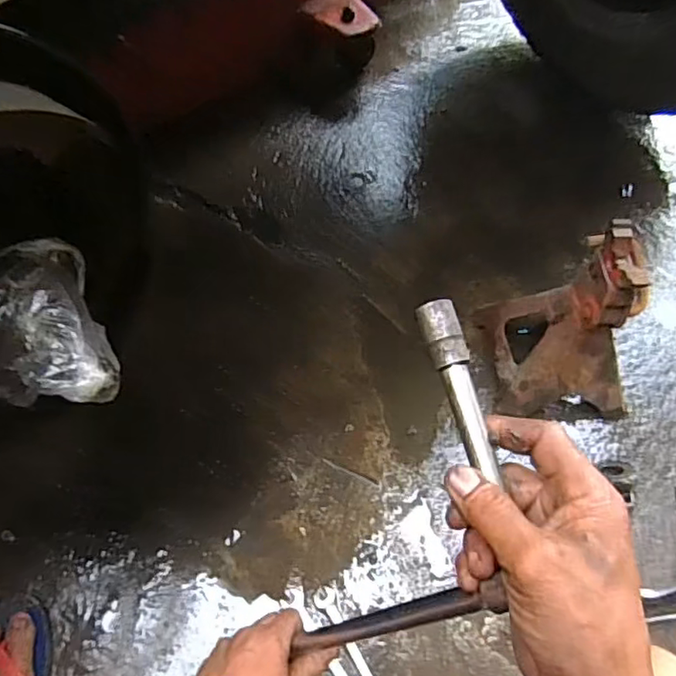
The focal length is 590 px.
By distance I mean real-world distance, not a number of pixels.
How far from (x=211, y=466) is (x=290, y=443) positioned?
0.383 feet

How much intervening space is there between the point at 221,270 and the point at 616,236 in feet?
1.944

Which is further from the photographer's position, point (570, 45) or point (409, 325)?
point (570, 45)

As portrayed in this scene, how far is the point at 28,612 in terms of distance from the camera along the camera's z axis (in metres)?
0.697

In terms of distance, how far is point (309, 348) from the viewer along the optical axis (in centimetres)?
90.7

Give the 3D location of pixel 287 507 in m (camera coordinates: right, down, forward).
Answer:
(-0.070, 0.230, 0.796)

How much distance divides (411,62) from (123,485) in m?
1.030

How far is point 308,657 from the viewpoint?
18.98 inches

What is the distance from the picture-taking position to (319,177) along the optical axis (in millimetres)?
1101

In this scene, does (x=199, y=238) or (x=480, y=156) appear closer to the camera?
(x=199, y=238)

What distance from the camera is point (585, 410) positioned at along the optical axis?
2.999 ft

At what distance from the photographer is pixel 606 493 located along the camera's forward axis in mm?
300

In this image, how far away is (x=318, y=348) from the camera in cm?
91.0

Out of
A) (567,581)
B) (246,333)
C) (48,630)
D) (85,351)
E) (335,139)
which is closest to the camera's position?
(567,581)

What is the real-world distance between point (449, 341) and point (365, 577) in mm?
511

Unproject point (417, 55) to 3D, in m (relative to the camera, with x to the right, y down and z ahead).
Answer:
(0.170, -0.610, 1.289)

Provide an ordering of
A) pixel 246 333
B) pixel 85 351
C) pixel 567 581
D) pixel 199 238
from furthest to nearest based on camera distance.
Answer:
pixel 199 238 → pixel 246 333 → pixel 85 351 → pixel 567 581

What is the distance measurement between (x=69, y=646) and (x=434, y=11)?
1.399 m

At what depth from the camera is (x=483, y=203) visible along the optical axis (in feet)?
3.607

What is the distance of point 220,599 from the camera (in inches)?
28.77

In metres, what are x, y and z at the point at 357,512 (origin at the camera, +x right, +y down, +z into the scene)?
(0.026, 0.237, 0.798)

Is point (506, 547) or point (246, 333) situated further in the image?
point (246, 333)

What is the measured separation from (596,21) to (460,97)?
0.272m
